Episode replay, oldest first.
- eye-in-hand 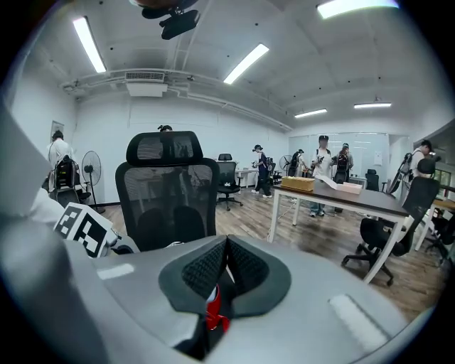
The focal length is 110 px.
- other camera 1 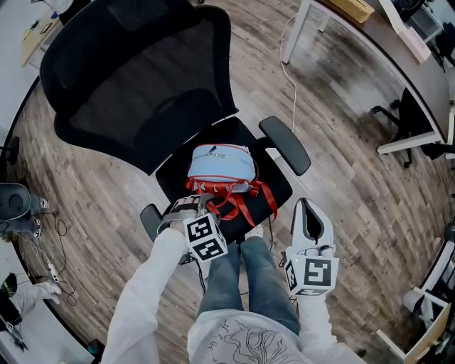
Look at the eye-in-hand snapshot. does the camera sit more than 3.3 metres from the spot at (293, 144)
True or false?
true
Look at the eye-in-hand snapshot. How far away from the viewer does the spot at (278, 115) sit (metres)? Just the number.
4.28
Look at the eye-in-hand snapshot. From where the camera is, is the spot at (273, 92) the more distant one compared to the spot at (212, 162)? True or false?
true
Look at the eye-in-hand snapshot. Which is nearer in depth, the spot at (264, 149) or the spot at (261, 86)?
spot at (261, 86)
